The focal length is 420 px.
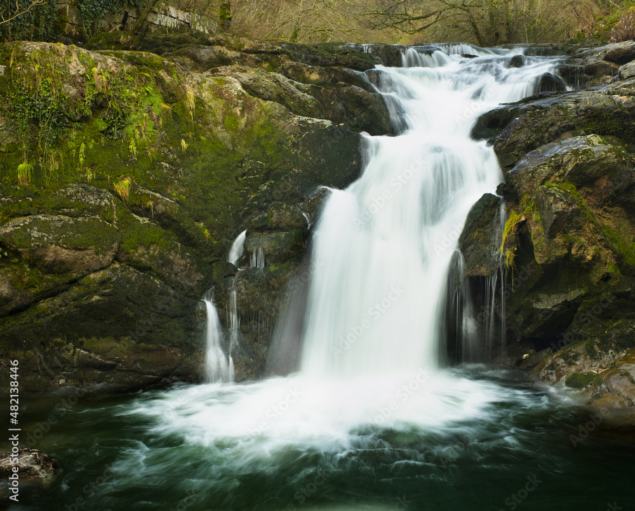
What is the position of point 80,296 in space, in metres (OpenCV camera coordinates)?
(-3.29, 0.57, 5.84)

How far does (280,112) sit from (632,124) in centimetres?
637

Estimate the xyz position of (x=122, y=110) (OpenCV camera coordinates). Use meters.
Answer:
(-3.21, -2.39, 6.89)

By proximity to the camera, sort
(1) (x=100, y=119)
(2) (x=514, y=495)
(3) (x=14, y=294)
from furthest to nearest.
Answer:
(1) (x=100, y=119), (3) (x=14, y=294), (2) (x=514, y=495)

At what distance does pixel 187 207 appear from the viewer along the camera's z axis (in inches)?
273

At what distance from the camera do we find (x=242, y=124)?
7777mm

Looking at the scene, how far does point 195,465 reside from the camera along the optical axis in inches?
171

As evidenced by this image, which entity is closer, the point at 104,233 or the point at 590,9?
the point at 104,233

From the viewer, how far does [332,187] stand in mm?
8008

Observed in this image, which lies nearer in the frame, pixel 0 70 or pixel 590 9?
pixel 0 70

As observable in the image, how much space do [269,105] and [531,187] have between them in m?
4.83

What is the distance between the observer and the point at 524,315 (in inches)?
251

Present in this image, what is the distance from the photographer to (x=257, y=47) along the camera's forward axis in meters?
10.1

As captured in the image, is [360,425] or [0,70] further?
[0,70]

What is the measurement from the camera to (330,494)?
3865 mm

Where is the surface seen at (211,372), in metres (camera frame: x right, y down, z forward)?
(-1.63, 1.80, 6.46)

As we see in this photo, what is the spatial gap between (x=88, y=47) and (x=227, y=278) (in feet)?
20.3

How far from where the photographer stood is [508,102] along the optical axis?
1065cm

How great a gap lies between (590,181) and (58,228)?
7.74 meters

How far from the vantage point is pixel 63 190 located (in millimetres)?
6117

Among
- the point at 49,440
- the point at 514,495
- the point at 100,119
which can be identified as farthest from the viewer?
the point at 100,119

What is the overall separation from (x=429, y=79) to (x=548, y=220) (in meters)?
8.07

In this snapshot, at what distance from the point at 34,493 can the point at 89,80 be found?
583cm
